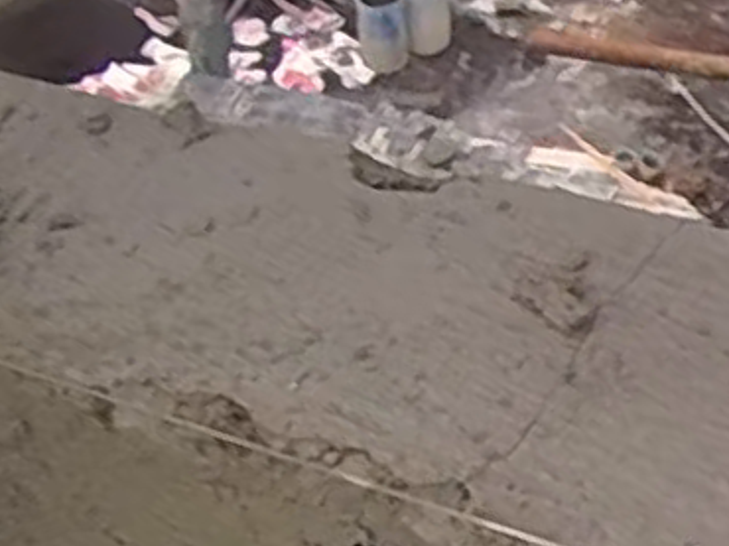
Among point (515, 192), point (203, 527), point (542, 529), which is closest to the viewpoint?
point (542, 529)

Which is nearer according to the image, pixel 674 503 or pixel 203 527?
pixel 674 503

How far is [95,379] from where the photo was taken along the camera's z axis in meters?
0.31

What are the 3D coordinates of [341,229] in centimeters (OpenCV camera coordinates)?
(-0.6, -1.2, 34.6)

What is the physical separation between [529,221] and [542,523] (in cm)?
9.5

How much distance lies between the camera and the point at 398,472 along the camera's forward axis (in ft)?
0.94

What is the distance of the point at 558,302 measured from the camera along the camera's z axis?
311 millimetres

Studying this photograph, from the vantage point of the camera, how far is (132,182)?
0.37 metres

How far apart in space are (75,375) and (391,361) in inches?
3.01

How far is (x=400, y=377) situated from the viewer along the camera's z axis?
30.5 centimetres

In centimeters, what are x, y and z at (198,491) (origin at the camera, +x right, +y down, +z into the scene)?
(-4.0, 5.2, 30.7)

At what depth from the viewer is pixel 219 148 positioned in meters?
0.38

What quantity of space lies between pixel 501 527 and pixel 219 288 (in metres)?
0.10

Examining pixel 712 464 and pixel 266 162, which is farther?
pixel 266 162

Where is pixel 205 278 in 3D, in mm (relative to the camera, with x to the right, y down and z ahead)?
(-41, 2, 336)

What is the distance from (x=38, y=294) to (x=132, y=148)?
6.4cm

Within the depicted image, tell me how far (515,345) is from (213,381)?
0.238 feet

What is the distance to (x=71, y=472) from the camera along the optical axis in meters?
0.33

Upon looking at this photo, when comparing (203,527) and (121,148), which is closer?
(203,527)

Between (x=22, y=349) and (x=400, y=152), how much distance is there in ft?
2.24

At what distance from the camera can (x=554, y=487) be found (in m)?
0.28

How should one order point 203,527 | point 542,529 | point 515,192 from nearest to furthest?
point 542,529 → point 203,527 → point 515,192

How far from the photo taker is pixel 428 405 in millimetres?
299
